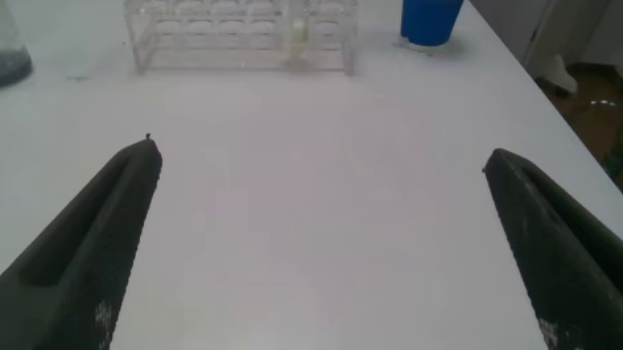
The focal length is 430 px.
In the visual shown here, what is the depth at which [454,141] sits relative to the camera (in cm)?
39.5

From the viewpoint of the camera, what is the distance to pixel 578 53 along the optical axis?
1846 mm

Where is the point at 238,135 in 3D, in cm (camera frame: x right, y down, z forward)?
(-6.7, -3.6, 38.9)

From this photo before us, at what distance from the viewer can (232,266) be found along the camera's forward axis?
0.29 metres

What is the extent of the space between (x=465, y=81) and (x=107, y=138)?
1.215ft

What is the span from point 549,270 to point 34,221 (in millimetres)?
334

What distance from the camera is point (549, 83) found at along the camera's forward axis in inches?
70.16

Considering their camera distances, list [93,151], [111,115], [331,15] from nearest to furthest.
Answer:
[93,151], [111,115], [331,15]

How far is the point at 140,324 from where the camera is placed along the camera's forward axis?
25.5cm

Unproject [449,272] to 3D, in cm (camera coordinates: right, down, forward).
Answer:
(9.2, 6.6, 29.2)

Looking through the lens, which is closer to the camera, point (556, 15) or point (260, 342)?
point (260, 342)

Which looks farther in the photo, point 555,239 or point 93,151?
point 93,151

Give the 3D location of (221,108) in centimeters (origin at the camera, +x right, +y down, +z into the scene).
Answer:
(-8.9, -6.5, 41.8)

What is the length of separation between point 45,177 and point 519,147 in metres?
0.41

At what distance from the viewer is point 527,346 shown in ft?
0.85

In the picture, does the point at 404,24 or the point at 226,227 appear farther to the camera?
the point at 404,24

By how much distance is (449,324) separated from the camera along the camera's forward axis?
265mm

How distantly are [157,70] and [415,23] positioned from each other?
29.8 centimetres

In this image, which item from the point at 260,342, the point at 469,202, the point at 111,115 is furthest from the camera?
the point at 111,115

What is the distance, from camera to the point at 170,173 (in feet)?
1.15

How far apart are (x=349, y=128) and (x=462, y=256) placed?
0.16m

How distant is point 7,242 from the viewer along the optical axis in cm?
29.1

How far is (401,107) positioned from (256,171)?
16.7cm
